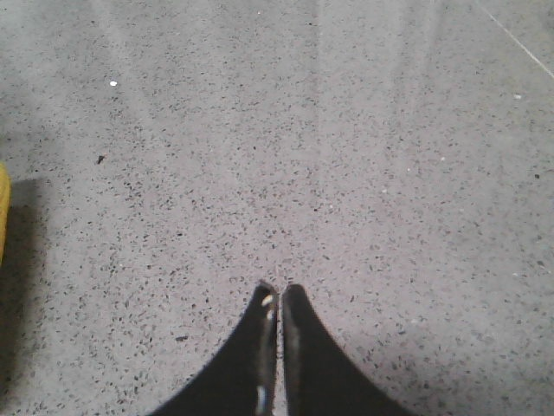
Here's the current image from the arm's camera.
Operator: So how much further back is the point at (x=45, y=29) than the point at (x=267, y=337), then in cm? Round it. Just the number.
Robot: 35
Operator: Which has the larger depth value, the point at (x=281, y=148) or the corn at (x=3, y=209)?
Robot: point at (x=281, y=148)
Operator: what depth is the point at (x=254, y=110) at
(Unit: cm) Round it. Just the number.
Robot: 33
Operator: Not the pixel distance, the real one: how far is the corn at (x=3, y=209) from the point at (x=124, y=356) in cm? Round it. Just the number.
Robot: 12
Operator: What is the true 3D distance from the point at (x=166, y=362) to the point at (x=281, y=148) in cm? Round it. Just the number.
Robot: 16
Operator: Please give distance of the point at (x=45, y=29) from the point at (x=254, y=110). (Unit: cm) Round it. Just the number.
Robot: 27
